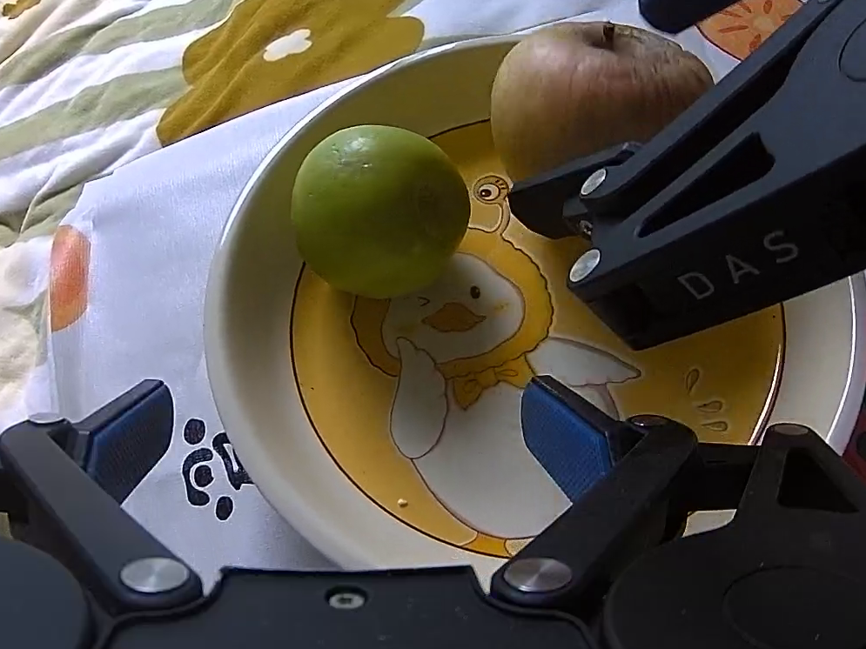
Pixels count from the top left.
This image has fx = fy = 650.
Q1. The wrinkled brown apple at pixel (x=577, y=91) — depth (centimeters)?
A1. Approximately 16 centimeters

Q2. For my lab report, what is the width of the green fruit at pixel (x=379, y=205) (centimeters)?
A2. Approximately 5 centimeters

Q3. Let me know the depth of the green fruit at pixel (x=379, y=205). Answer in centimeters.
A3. Approximately 18 centimeters

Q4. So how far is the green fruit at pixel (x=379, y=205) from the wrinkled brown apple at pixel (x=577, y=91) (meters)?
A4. Approximately 0.06 meters

